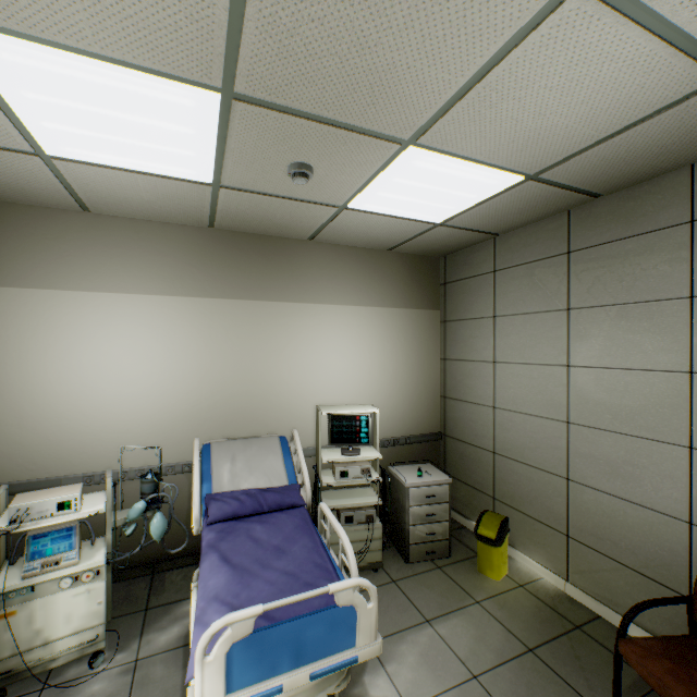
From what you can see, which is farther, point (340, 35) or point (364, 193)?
point (364, 193)

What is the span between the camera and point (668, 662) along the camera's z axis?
5.98 ft

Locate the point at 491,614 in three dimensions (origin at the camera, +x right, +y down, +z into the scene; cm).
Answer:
(113, 210, 275)

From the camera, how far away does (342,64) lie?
4.80ft

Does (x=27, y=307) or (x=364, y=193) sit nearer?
(x=364, y=193)

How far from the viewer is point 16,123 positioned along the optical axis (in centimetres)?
187

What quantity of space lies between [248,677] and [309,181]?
9.19 feet

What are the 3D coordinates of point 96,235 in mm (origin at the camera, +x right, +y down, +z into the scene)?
(-2237, -1000, 3092)

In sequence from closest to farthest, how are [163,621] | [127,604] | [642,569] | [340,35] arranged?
[340,35]
[642,569]
[163,621]
[127,604]

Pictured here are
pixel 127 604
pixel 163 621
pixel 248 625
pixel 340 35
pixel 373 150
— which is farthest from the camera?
pixel 127 604

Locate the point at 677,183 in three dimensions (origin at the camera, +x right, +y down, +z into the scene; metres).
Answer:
(2.19, -1.10, 2.31)

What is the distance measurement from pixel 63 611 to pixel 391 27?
3607mm

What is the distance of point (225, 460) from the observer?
2.96 m

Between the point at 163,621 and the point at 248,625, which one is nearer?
the point at 248,625

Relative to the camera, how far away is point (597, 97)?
165cm

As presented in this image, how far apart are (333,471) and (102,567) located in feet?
6.00

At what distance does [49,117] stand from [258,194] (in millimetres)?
1236

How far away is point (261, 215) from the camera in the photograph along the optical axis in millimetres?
3109

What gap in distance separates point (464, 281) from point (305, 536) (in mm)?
3221

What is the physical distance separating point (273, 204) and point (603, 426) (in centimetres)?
318

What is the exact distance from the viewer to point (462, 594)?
2980mm

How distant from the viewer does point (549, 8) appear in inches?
48.5

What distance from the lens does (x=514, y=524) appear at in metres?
3.51
